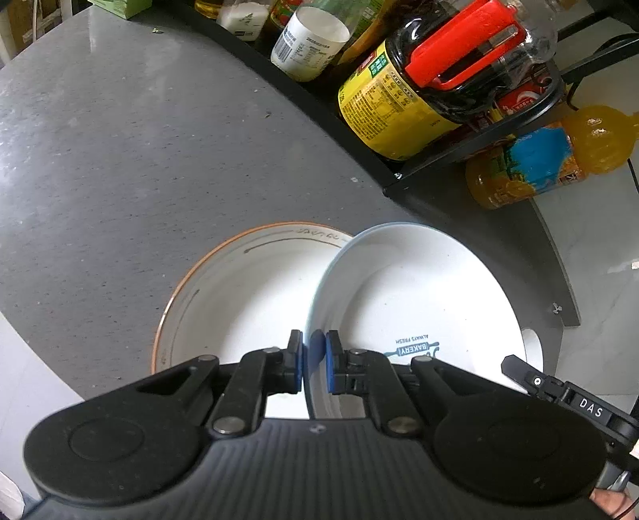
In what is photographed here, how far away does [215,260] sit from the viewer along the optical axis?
168 millimetres

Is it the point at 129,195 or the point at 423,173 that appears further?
the point at 423,173

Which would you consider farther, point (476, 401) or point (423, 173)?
point (423, 173)

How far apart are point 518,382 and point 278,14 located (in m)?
0.386

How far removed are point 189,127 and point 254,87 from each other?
74 mm

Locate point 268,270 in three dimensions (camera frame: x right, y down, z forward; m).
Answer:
(-0.033, 0.001, 0.199)

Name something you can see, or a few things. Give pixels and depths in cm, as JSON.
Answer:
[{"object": "grey stone table", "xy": [119, 140], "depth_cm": 17.1}]

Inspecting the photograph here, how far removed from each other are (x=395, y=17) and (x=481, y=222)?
0.281m

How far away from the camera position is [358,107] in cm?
22.0

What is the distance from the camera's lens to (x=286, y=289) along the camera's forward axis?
208 mm

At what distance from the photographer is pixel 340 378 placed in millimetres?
106

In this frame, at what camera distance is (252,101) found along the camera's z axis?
226mm

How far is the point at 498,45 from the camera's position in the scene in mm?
132

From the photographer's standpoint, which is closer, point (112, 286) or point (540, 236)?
point (112, 286)

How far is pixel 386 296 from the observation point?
199 millimetres

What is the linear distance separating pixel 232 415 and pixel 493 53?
242mm

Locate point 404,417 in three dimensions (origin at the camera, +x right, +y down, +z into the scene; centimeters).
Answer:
(2.0, 3.5, 6.3)

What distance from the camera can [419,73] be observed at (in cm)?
16.6
